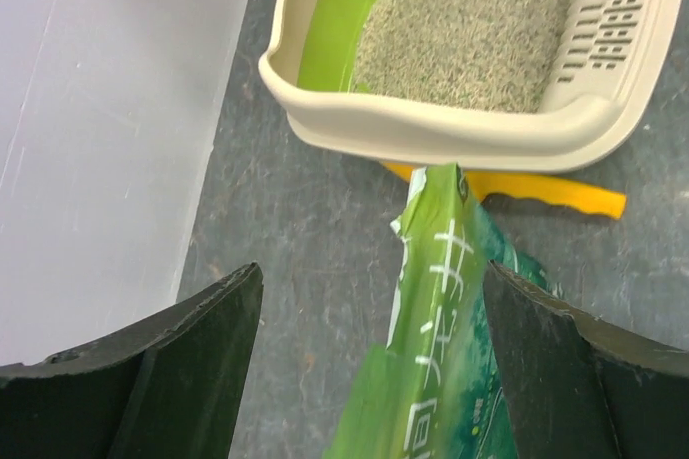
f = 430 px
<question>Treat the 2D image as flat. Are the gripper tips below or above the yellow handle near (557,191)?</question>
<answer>below</answer>
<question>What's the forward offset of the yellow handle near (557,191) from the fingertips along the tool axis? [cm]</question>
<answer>17.6 cm</answer>
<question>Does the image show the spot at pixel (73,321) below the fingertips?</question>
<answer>yes</answer>
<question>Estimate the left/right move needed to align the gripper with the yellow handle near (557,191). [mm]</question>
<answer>right by 158 mm</answer>
